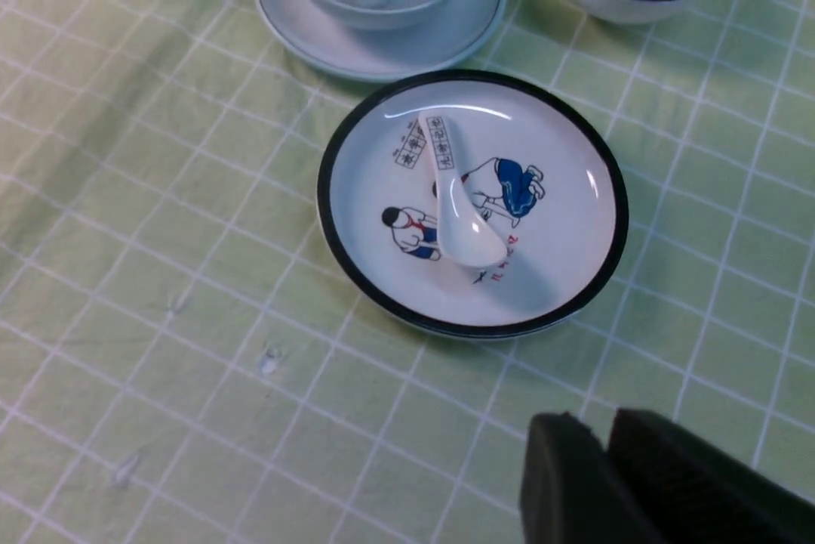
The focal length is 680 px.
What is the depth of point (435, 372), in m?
0.397
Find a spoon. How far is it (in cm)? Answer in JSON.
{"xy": [474, 246], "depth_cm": 40.3}
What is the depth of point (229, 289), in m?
0.417
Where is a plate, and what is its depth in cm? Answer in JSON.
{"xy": [545, 180], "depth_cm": 44.3}
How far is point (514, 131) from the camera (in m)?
0.457
